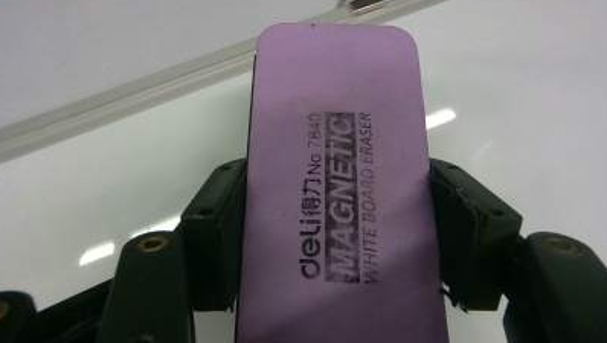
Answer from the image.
From where the picture was taken, the purple magnetic whiteboard eraser at <339, 179> is about 8.4cm away.
Of the point at <217, 151> and the point at <584, 19>, nearest the camera position is the point at <217, 151>.
The point at <228, 90> sits 15.6cm from the camera.
The direct distance between the purple magnetic whiteboard eraser at <339, 179> and the point at <295, 287> works out to 2.8cm.
Looking through the camera, the point at <73, 291> is about 12.5cm away.
